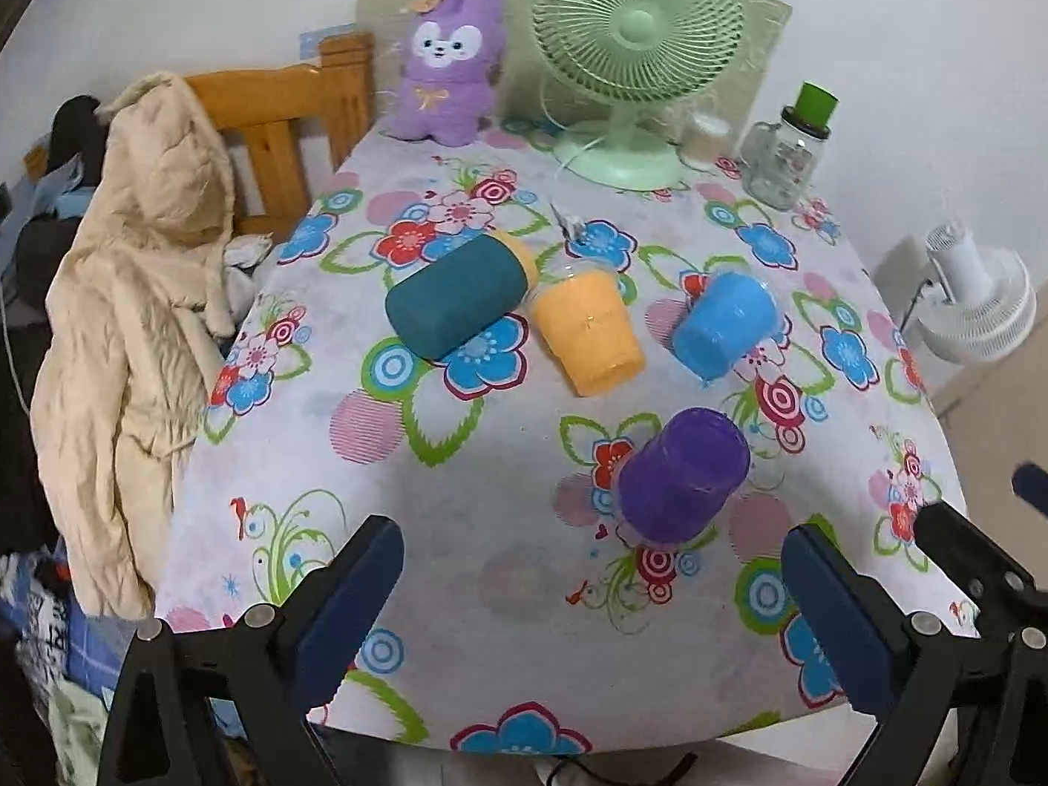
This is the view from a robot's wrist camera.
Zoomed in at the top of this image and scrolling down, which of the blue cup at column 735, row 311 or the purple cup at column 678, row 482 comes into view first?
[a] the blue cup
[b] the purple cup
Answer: [a]
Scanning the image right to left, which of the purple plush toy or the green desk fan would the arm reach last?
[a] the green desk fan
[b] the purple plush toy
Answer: [b]
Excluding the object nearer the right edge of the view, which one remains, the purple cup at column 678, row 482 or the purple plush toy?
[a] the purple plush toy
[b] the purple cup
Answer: [a]
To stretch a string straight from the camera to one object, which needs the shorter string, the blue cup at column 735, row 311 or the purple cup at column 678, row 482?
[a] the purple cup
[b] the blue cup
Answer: [a]
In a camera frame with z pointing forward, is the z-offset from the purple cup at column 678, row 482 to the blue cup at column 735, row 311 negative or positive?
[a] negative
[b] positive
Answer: [b]
